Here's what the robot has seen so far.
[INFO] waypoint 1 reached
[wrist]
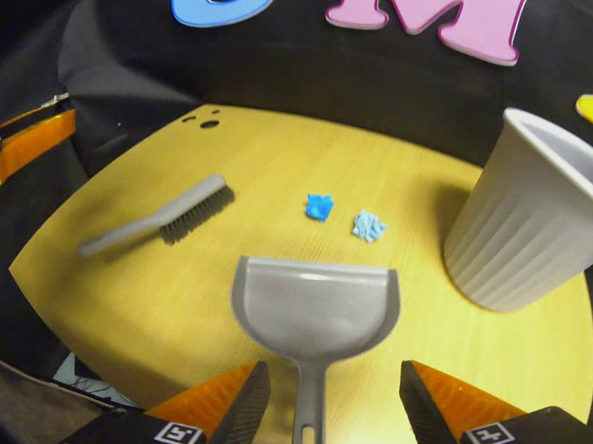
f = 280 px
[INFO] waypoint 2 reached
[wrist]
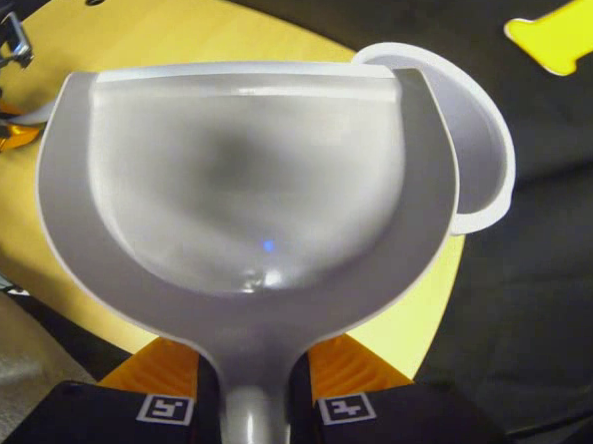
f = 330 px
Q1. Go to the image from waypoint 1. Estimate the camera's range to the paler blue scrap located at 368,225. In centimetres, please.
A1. 39.0 centimetres

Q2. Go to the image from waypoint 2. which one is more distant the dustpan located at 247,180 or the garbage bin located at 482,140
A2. the garbage bin

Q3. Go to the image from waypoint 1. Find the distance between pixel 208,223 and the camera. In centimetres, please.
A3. 43.0 centimetres

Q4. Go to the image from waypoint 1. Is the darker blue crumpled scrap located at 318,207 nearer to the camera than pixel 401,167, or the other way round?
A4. the darker blue crumpled scrap located at 318,207

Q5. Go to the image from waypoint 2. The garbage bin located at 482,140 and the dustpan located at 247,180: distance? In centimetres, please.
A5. 36.4 centimetres

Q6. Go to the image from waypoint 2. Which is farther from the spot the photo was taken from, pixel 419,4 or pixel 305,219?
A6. pixel 419,4

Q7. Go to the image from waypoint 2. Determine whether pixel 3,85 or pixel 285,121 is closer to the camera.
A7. pixel 285,121

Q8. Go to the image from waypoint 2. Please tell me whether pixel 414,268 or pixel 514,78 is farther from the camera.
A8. pixel 514,78

